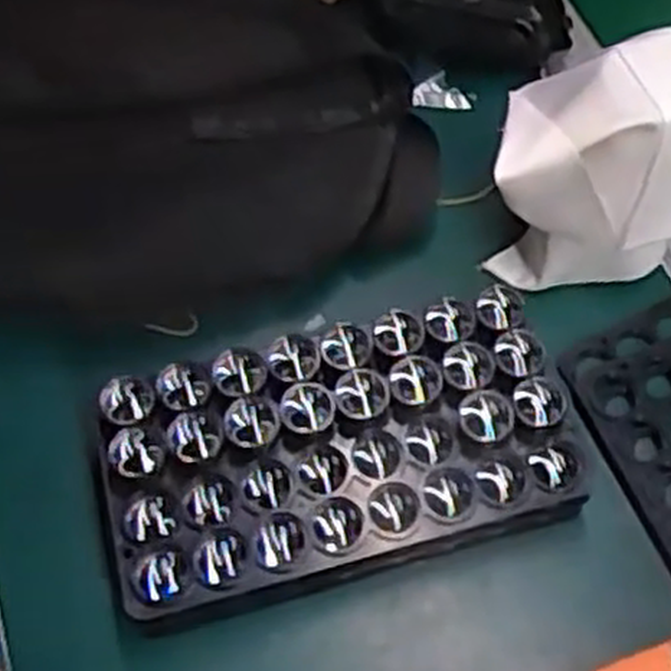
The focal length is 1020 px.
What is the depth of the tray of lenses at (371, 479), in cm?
43.4
